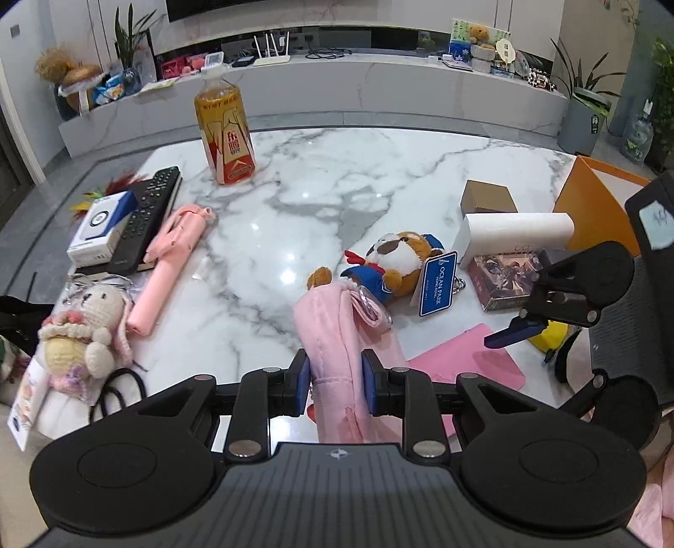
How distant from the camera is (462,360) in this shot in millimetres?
242

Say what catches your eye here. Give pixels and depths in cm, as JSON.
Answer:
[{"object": "white roll", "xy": [514, 232], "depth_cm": 27.4}, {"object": "pink fabric pouch", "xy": [337, 337], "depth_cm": 13.2}, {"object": "marble table", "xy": [337, 190], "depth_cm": 38.9}, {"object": "plush dog", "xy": [395, 261], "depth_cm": 24.2}, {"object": "wallet", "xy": [463, 358], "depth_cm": 24.3}, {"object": "brown box", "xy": [487, 198], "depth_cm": 31.5}]

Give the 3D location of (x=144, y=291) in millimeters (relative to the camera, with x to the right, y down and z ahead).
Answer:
(-188, 8, 263)

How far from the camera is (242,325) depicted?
26.9cm

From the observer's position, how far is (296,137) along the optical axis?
487mm

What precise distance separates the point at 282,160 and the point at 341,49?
1383mm

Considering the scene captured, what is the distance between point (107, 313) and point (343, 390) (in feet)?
0.779

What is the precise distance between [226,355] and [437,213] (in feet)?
0.929

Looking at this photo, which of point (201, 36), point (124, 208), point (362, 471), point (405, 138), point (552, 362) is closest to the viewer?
point (362, 471)

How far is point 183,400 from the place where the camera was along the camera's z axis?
8.2cm

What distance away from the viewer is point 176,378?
0.235 metres

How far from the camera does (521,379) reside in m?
0.228

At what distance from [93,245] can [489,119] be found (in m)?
1.756

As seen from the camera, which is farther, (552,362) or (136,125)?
(136,125)

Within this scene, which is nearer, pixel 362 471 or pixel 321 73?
pixel 362 471

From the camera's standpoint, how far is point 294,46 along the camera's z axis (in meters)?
1.283

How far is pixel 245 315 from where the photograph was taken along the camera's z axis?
0.903ft

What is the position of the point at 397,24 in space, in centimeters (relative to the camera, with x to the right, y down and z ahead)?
(30.4, -133.3, 120.0)
